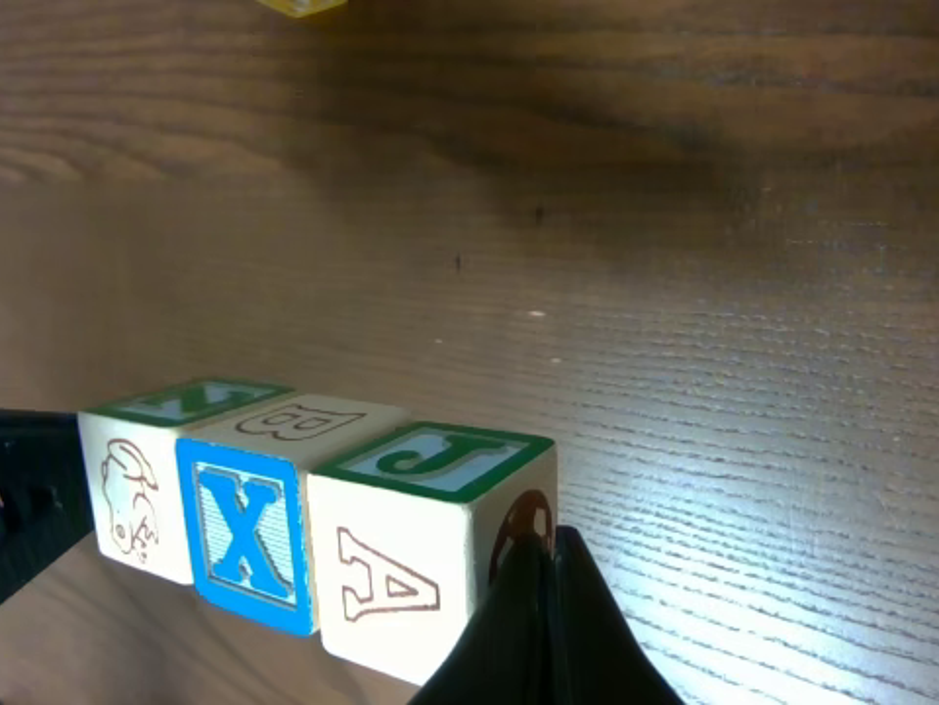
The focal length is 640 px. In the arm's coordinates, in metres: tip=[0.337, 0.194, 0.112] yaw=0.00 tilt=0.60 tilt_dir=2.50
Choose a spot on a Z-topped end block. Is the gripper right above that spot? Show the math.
Z-topped end block: at (134, 429)
Where the gripper would land: (713, 435)
Error right in the picture ≈ -0.074 m
Error up in the picture ≈ 0.018 m
Picture right, in the arm's axes = (cos(yaw), sin(yaw)) = (cos(0.00), sin(0.00)) = (1.000, 0.000)
Picture up, in the arm's axes = (-sin(yaw), cos(yaw)) = (0.000, 1.000)
Move = error right · picture right + error up · picture up = -0.074 · (1.000, 0.000) + 0.018 · (0.000, 1.000) = (-0.074, 0.018) m
Target = tip + move = (0.337, 0.194) + (-0.074, 0.018) = (0.263, 0.212) m
Length of the move = √((-0.074)² + 0.018²) = 0.076 m
Lined up (within 0.02 m)? 0.076 ≥ 0.02, so no
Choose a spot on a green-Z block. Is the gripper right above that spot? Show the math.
Green-Z block: at (439, 461)
Where the gripper would land: (713, 435)
Error right in the picture ≈ -0.016 m
Error up in the picture ≈ 0.017 m (measured parallel to the ground, though from here the point appears below the landing spot)
Picture right, in the arm's axes = (cos(yaw), sin(yaw)) = (cos(0.00), sin(0.00)) = (1.000, 0.000)
Picture up, in the arm's axes = (-sin(yaw), cos(yaw)) = (0.000, 1.000)
Move = error right · picture right + error up · picture up = -0.016 · (1.000, 0.000) + 0.017 · (0.000, 1.000) = (-0.016, 0.017) m
Target = tip + move = (0.337, 0.194) + (-0.016, 0.017) = (0.321, 0.211) m
Length of the move = √((-0.016)² + 0.017²) = 0.023 m
Lined up (within 0.02 m)? 0.023 ≥ 0.02, so no
